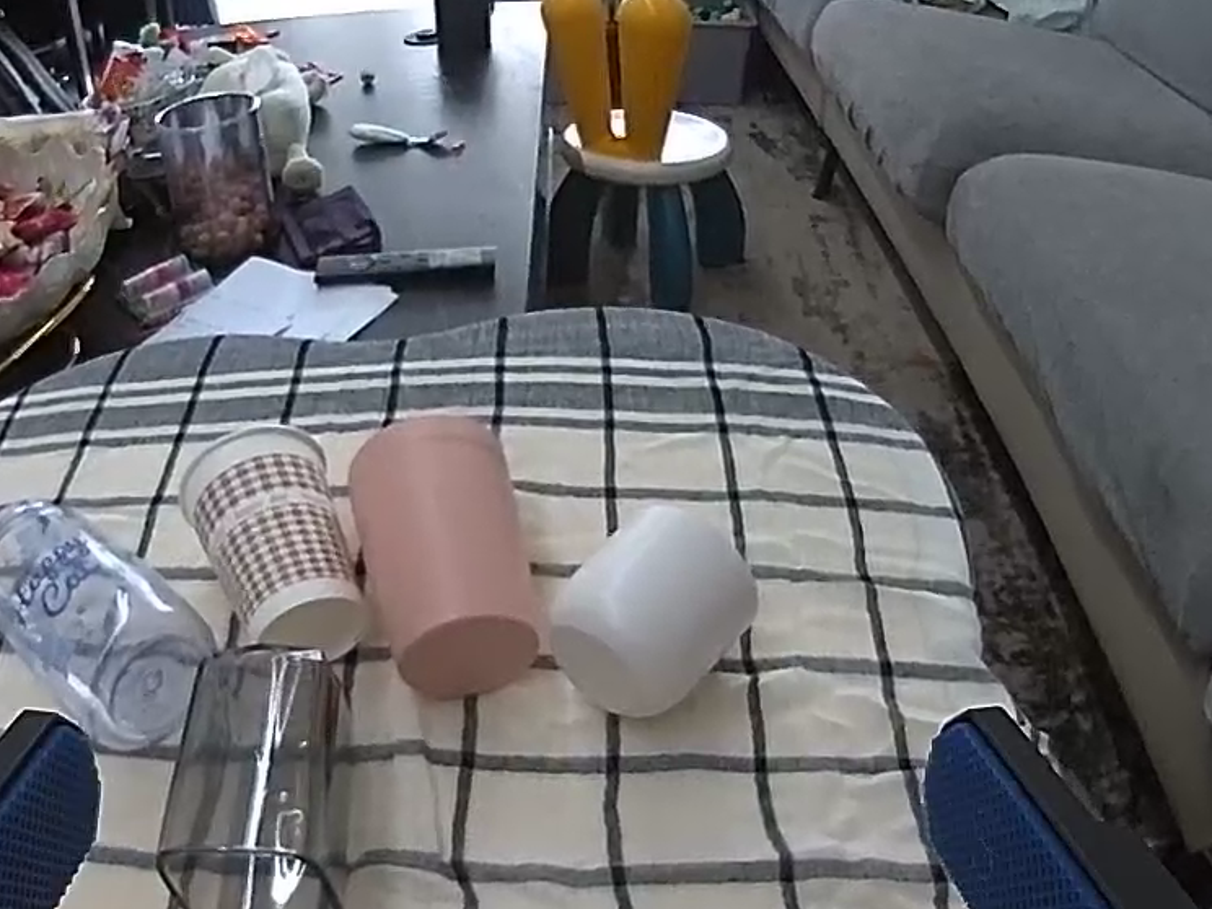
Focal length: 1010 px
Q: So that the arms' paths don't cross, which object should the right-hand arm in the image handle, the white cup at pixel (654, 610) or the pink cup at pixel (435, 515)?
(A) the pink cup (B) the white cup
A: B
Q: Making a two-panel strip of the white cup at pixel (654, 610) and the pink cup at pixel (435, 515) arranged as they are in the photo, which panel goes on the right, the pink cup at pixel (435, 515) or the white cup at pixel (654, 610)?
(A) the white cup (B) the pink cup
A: A
